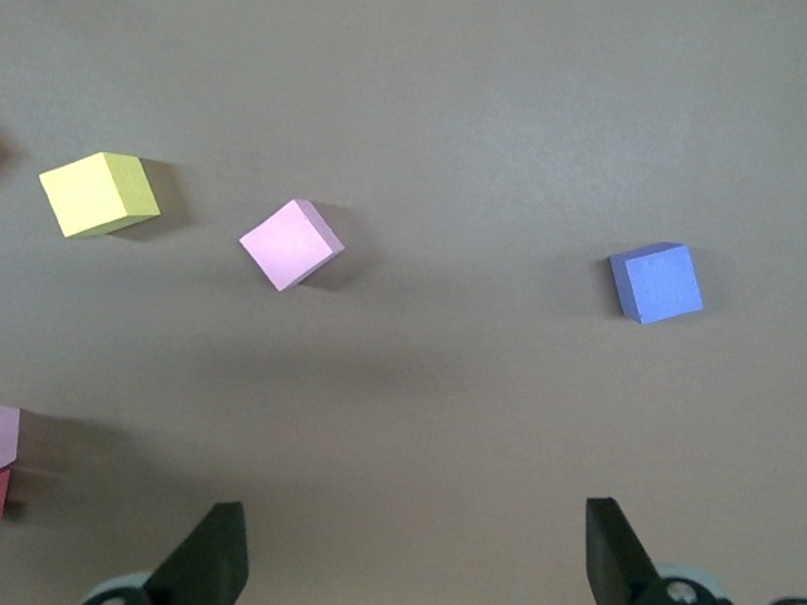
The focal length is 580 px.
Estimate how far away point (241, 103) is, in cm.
56.0
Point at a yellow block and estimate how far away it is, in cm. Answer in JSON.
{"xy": [99, 194], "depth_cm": 51.4}
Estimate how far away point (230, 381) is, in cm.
60.1
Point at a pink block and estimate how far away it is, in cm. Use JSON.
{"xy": [292, 244], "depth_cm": 51.8}
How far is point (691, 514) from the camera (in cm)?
61.4
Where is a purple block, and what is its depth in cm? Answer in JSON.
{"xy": [656, 284], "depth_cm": 52.1}
